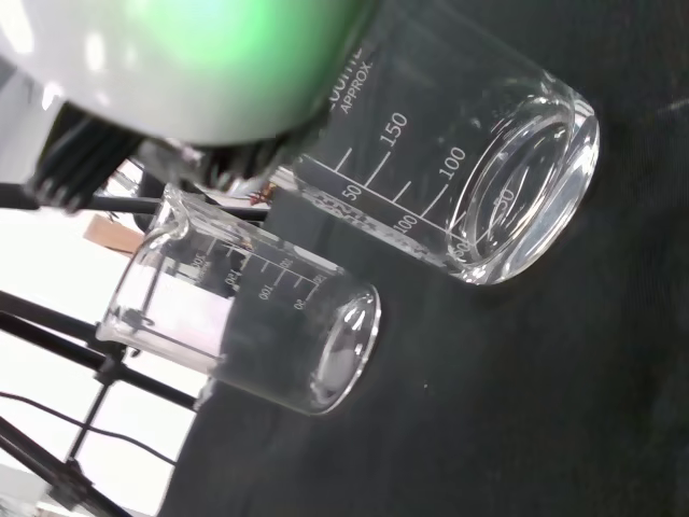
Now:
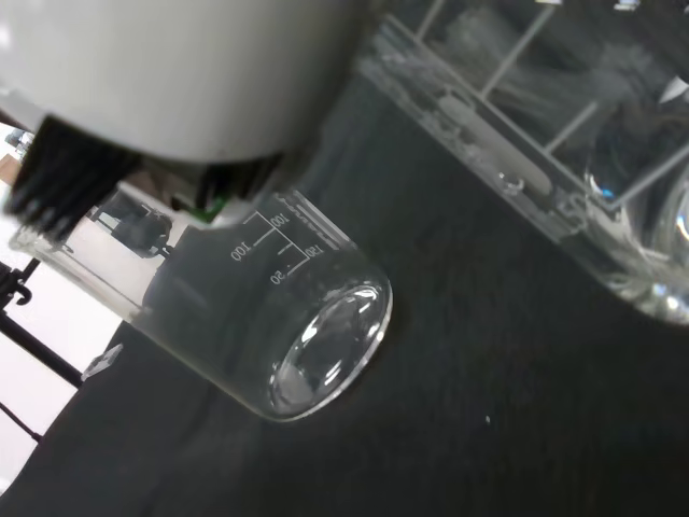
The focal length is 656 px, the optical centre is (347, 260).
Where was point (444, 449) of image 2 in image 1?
[408, 413]
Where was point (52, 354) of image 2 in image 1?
[174, 391]
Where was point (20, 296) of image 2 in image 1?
[133, 350]
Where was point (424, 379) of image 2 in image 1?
[398, 365]
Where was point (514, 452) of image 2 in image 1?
[441, 407]
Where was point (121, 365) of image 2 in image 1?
[219, 392]
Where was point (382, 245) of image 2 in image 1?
[374, 259]
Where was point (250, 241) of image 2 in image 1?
[270, 283]
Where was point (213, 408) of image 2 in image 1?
[281, 414]
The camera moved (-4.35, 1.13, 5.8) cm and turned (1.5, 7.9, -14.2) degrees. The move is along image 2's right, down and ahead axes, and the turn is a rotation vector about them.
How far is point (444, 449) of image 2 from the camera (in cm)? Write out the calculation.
Match in image 1: (408, 413)
Lens distortion: small
Corrected for the turn = (408, 413) rotated by (-1.5, -7.9, 14.2) degrees = (277, 430)
Disparity in x = 277 - 444 = -167 px
Pixels from centre = 277 - 347 = -70 px
Depth = (focal length * move right - pixels from centre * move ahead) / disparity = (656 * (-4.35) - (-70) * 5.8) / (-167) = (-2853.6 - (-406)) / (-167) = -2447.6 / (-167) = 14.7 cm
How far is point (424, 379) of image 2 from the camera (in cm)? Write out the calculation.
Match in image 1: (398, 365)
Lens distortion: small
Corrected for the turn = (398, 365) rotated by (-1.5, -7.9, 14.2) degrees = (279, 381)
Disparity in x = 279 - 424 = -145 px
Pixels from centre = 279 - 347 = -68 px
Depth = (focal length * move right - pixels from centre * move ahead) / disparity = (656 * (-4.35) - (-68) * 5.8) / (-145) = (-2853.6 - (-394.4)) / (-145) = -2459.2 / (-145) = 17.0 cm
